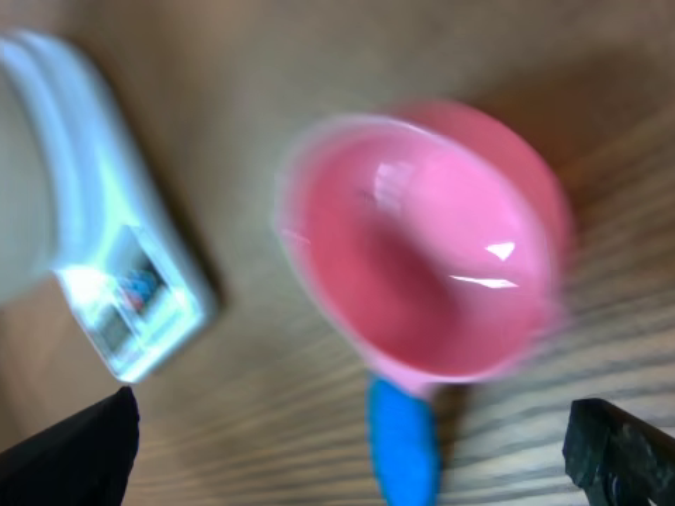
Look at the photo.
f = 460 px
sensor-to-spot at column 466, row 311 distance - 0.13 m.
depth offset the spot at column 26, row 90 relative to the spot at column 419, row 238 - 0.11 m.
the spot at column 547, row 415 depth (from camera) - 0.14 m.
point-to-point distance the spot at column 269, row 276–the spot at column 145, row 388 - 0.21 m.
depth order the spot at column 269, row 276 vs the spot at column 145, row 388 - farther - The spot at column 145, row 388.
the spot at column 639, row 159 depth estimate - 0.10 m.
